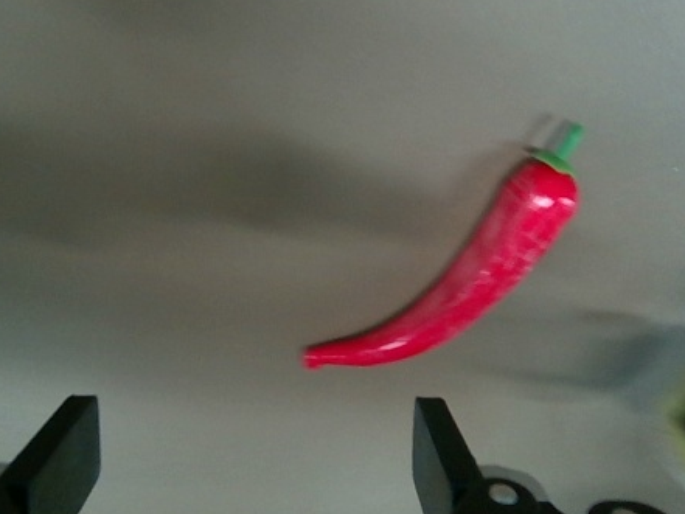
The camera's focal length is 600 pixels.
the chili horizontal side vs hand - right
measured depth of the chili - 0.298 m
